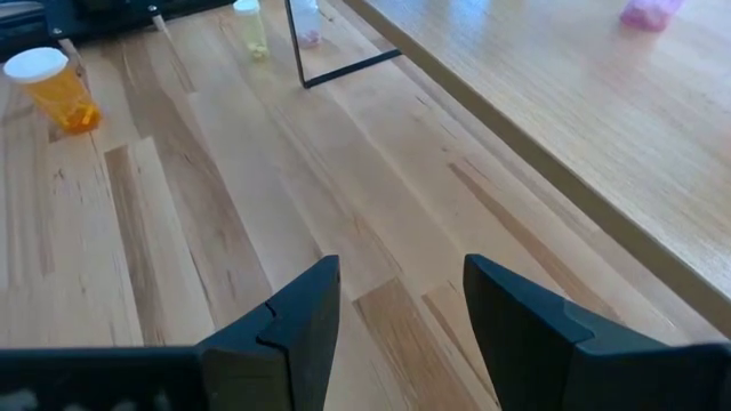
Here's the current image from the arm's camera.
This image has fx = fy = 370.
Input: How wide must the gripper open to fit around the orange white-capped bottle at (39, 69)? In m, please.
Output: 0.046 m.
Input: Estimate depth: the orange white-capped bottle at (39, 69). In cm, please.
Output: 31.6 cm.
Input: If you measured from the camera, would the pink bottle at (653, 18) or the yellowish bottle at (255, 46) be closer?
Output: The pink bottle.
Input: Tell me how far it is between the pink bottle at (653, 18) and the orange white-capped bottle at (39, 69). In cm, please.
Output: 44.9 cm.
